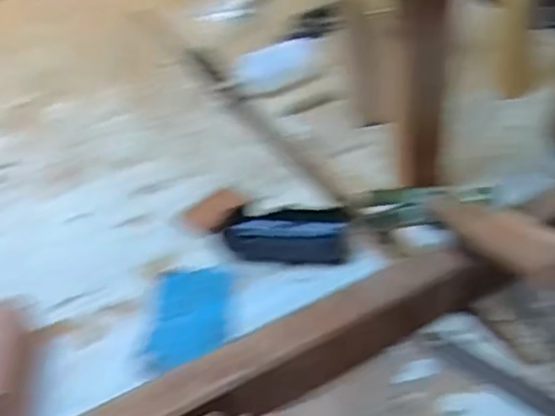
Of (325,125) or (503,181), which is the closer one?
(503,181)

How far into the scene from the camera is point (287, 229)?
22.15 inches

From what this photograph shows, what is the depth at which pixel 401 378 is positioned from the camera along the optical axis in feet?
1.402

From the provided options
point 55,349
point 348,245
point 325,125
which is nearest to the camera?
point 55,349

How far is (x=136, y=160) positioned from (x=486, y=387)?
445 millimetres

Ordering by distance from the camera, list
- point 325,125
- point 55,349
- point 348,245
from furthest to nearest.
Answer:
1. point 325,125
2. point 348,245
3. point 55,349

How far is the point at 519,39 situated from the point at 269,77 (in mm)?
292

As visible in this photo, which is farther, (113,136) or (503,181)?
(113,136)

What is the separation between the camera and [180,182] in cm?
67.4

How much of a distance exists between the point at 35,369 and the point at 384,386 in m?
0.242

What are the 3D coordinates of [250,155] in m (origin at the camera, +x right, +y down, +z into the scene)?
(-0.026, -0.055, 0.692)

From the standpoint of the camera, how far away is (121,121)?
0.767 metres

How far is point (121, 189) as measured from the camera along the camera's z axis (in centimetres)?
67.6

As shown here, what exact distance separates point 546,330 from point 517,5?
0.402 m

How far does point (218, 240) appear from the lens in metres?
0.568

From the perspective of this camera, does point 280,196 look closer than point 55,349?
No

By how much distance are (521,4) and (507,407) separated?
0.468 metres

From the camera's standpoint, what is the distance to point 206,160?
27.37 inches

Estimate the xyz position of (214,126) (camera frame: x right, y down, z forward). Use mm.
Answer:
(-66, -89, 734)

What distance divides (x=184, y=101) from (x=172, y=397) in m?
0.459

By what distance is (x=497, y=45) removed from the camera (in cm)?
70.9

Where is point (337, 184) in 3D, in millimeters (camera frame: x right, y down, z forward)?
(62, -24, 650)

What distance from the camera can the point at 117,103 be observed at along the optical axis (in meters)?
0.800
